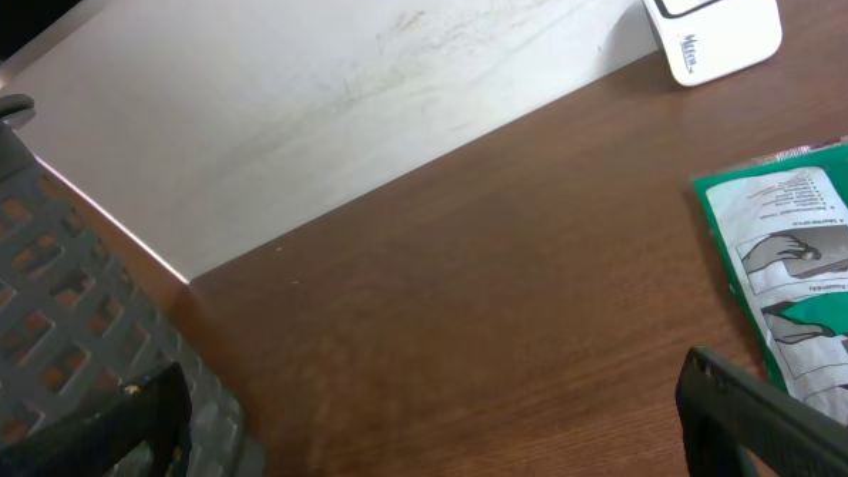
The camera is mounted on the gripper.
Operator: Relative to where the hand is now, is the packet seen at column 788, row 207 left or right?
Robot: right
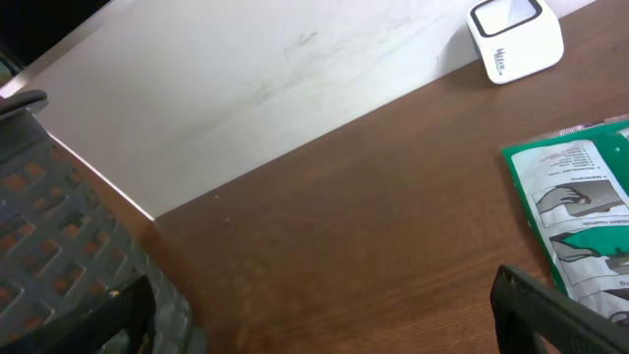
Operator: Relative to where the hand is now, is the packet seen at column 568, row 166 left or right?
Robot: right
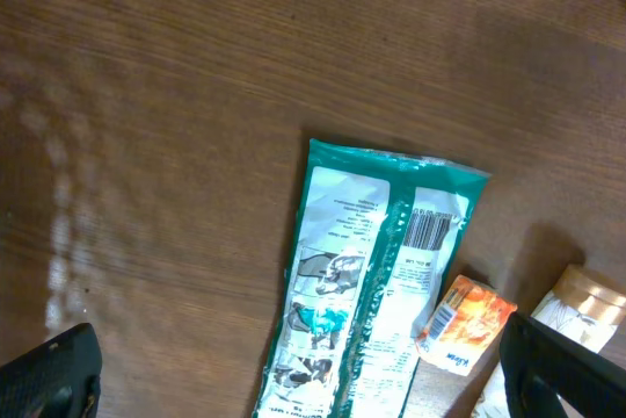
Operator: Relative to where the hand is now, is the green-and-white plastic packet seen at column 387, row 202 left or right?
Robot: right
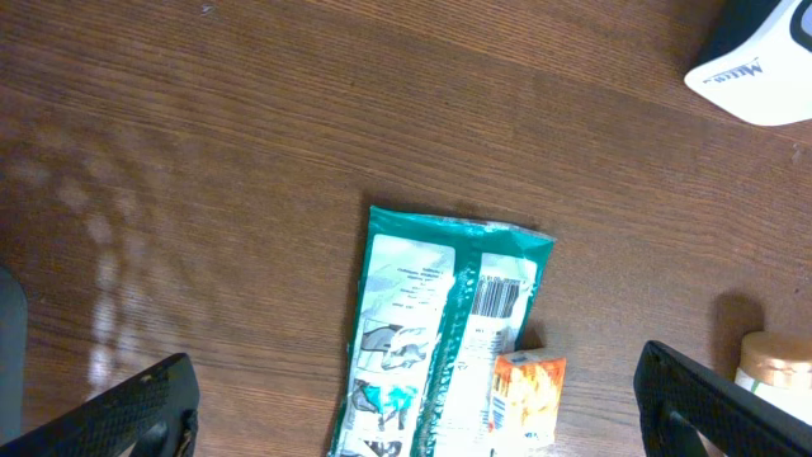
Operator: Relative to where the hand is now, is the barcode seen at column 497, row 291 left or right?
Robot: right
